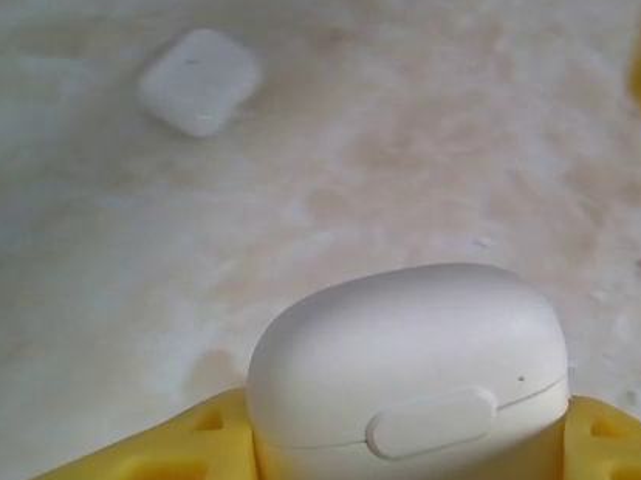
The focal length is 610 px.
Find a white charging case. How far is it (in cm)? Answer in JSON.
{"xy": [407, 389], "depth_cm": 7.5}
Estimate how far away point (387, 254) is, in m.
0.310
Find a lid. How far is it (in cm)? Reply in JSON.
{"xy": [377, 342], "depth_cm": 7.5}
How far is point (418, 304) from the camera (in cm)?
7.8
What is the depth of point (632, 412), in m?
0.313
